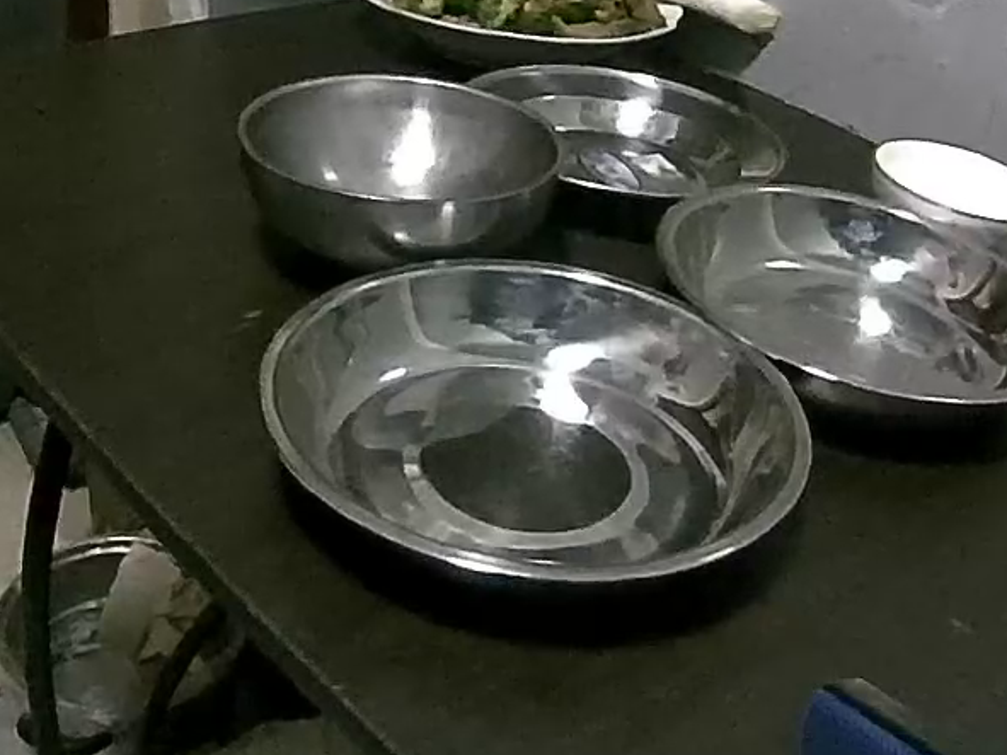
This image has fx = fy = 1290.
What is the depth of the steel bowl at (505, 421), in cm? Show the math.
Real size: about 16.0 cm
Edges: (263, 408), (810, 441)
Apparent size = sqrt((810 - 263)^2 + (441 - 408)^2) = 548 px
Distance = focal length * real size / apparent size = 1290 * 16.0 / 548 = 37.7 cm
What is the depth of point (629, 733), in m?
0.304
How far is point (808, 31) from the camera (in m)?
0.685
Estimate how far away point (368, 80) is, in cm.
53.0
